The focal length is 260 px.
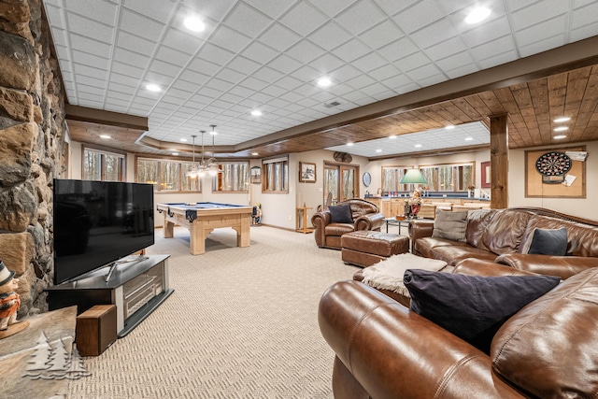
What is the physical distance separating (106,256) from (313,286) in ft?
6.77

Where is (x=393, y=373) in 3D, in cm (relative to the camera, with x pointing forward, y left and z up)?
(75, -27, -49)

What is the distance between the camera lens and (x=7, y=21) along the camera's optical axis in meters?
1.49

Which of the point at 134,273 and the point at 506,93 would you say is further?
the point at 506,93

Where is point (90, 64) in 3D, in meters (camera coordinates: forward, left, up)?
(2.87, 2.28, 1.47)

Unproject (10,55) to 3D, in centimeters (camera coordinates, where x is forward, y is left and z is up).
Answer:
(148, 162, 81)

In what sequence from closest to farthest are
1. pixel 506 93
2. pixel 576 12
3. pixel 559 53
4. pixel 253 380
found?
pixel 253 380 → pixel 576 12 → pixel 559 53 → pixel 506 93

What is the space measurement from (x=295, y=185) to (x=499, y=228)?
197 inches

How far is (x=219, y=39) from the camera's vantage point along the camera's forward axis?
244cm

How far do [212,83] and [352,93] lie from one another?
190cm

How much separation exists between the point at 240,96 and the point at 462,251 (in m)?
3.50

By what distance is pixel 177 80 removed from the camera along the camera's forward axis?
3299mm

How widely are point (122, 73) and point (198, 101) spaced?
42.3 inches

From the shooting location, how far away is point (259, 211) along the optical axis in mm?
8492

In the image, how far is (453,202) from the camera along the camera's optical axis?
7.85 metres

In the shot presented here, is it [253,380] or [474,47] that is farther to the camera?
[474,47]

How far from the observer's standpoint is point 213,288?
3051mm

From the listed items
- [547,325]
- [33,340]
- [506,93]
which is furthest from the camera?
[506,93]

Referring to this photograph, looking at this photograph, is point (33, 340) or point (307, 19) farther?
point (307, 19)

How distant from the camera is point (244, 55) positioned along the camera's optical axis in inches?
107

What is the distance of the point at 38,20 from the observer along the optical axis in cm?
192

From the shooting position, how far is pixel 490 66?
2.91 meters

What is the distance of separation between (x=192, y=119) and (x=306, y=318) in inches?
163
